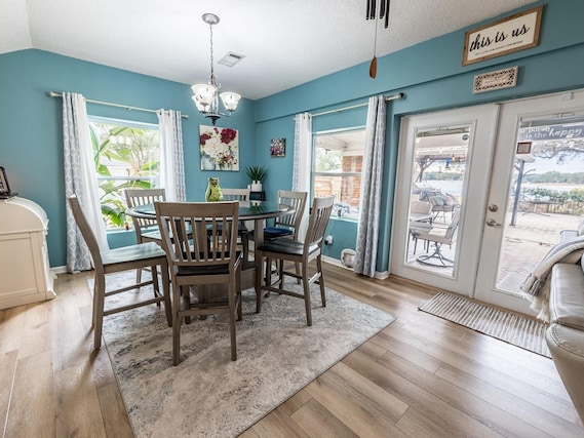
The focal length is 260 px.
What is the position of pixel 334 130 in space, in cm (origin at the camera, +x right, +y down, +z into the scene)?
(57, -120, 361)

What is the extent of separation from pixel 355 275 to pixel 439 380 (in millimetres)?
1716

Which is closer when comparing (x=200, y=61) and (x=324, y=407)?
(x=324, y=407)

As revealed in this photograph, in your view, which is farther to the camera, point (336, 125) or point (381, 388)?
point (336, 125)

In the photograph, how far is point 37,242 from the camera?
2363 millimetres

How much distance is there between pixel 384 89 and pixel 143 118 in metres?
3.08

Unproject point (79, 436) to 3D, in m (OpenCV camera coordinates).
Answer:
(-0.98, 1.00, 1.20)

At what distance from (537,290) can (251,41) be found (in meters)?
3.01

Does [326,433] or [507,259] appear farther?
[507,259]

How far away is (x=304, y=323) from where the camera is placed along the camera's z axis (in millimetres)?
2188

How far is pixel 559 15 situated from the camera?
6.37 feet

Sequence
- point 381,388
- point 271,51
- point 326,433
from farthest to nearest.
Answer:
1. point 271,51
2. point 381,388
3. point 326,433

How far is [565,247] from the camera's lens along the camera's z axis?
1240mm

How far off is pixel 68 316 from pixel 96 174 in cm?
184

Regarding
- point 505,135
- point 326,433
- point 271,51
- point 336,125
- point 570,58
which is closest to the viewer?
point 326,433

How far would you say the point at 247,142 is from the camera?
469 cm

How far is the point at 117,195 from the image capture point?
3.60 meters

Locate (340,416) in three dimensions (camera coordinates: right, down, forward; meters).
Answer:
(0.24, 1.01, 1.35)

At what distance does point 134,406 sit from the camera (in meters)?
1.36

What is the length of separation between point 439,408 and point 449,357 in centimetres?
51

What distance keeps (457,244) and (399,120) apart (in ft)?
4.94

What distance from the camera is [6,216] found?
221cm

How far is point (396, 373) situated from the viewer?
1.66 metres
